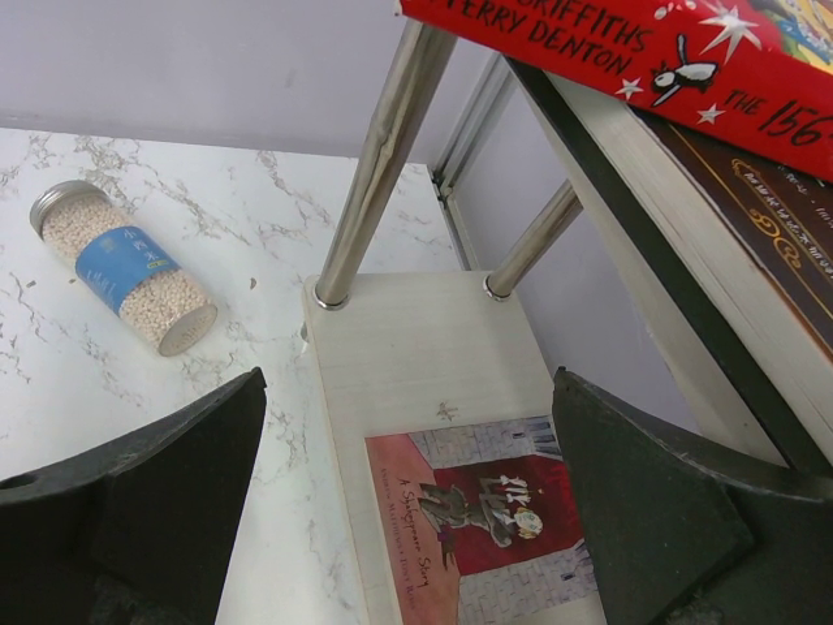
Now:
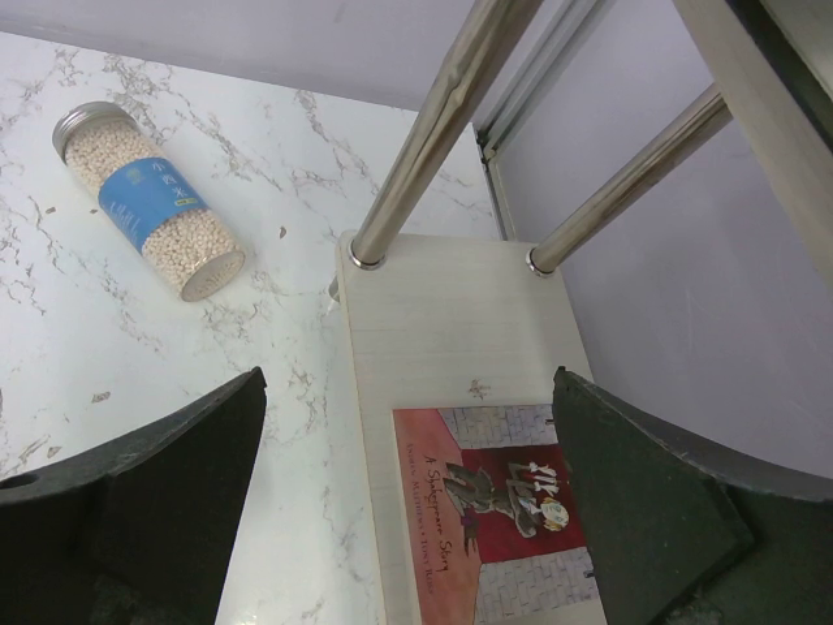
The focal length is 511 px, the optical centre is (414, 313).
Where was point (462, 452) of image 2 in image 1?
[434, 472]
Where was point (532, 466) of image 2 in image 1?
[503, 479]
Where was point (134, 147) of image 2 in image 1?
[107, 218]
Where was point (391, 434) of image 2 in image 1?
[365, 461]
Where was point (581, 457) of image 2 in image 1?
on the gripper
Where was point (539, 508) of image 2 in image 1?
[513, 518]
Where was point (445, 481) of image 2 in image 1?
[420, 500]
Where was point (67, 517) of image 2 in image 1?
on the gripper
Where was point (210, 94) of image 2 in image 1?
[176, 162]
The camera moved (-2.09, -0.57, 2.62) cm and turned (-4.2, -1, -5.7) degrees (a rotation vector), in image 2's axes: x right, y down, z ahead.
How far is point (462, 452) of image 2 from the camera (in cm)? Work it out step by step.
Match in image 1: (434, 472)
Lens distortion: small
With the camera's turn undone = (434, 472) rotated by (4.2, 1, 5.7) degrees = (429, 433)
Parallax in x = 429 - 462 = -33 px
Pixels from centre = 429 - 414 = 15 px
Depth = (focal length × move right - pixels from centre × move ahead) / parallax = (511 × (-2.09) - 15 × 2.62) / (-33) = (-1067.99 - 39.3) / (-33) = -1107.29 / (-33) = 33.6 cm
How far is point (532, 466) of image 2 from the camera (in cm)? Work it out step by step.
Match in image 1: (503, 479)
Lens distortion: small
With the camera's turn undone = (503, 479) rotated by (4.2, 1, 5.7) degrees = (495, 447)
Parallax in x = 495 - 532 = -37 px
Pixels from centre = 495 - 414 = 81 px
Depth = (focal length × move right - pixels from centre × move ahead) / parallax = (511 × (-2.09) - 81 × 2.62) / (-37) = (-1067.99 - 212.22) / (-37) = -1280.21 / (-37) = 34.6 cm
